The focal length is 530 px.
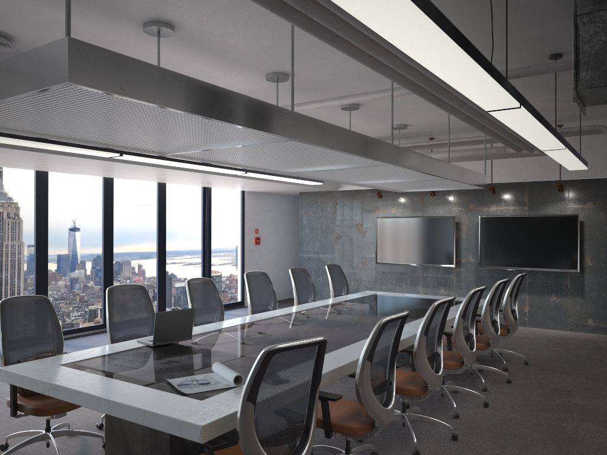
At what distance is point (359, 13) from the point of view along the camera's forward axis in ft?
6.12

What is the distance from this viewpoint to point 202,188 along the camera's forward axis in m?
10.6

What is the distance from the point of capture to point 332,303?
672cm

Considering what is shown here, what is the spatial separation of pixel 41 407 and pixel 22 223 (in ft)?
15.6

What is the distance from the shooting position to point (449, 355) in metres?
5.17

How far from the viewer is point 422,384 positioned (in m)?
4.21

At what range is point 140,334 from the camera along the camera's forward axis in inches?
194

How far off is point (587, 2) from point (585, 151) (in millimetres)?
5473

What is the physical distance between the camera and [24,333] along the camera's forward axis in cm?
399

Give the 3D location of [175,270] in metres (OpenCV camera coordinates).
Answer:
(-2.45, 0.82, 10.03)

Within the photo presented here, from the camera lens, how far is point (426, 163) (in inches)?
221

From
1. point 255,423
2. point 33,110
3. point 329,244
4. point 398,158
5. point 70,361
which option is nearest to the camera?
point 255,423

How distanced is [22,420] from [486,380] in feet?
15.4

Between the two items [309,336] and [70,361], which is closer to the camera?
[70,361]

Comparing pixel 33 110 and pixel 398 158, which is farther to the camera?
pixel 398 158

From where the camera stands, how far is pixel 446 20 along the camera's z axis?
211cm

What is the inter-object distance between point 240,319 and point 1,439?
2.29 m

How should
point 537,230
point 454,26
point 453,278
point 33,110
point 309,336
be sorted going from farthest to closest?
point 453,278 > point 537,230 > point 309,336 > point 33,110 > point 454,26

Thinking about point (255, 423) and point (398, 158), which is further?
point (398, 158)

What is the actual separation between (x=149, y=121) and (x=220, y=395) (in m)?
1.62

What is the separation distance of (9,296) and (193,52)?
481cm

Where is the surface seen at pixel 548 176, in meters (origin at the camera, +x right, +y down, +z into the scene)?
(4.18, -0.88, 8.97)

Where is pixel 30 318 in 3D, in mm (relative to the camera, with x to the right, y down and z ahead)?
(-2110, 703, 4064)
